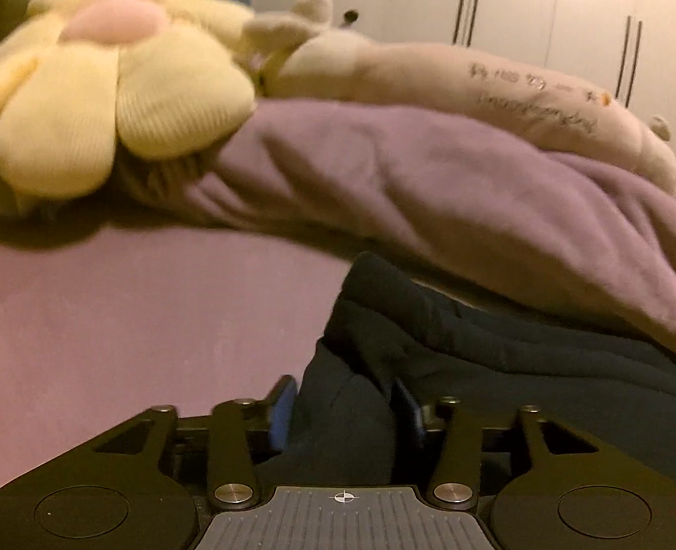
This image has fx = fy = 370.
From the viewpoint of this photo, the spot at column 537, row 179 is 27.4 cm away.
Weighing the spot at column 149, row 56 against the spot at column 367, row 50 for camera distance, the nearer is the spot at column 149, row 56.
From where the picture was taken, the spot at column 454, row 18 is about 136.5 cm away.
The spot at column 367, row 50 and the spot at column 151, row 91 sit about 25.6 cm from each other.
